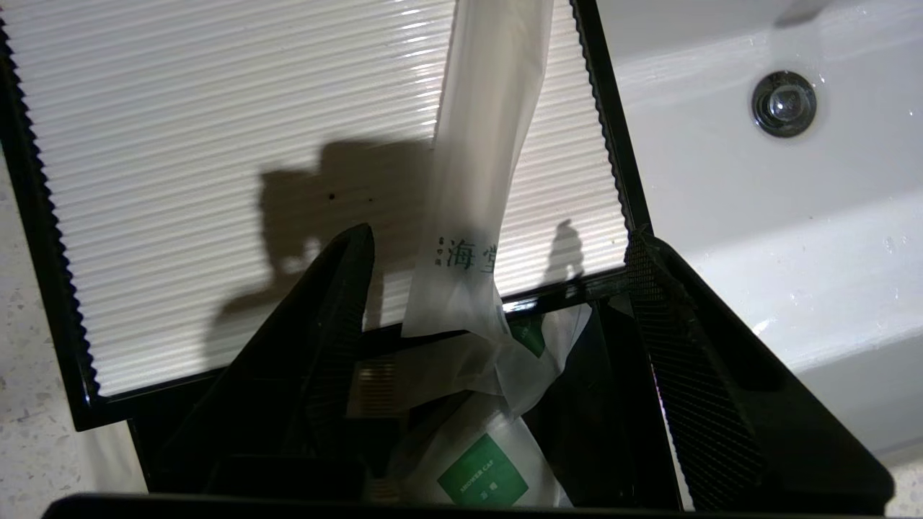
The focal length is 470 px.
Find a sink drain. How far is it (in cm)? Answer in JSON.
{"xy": [783, 94], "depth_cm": 39.8}
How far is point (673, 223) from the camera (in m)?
0.386
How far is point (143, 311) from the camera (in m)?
0.165
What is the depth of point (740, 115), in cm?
39.7
